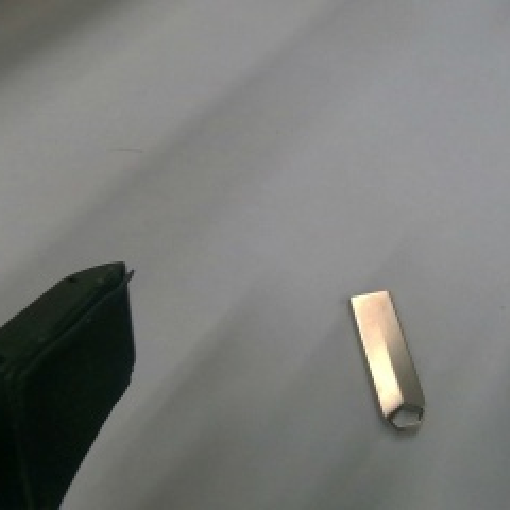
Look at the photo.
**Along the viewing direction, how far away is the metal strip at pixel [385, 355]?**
12.9 cm.

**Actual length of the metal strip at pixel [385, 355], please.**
Estimated 3.8 cm.

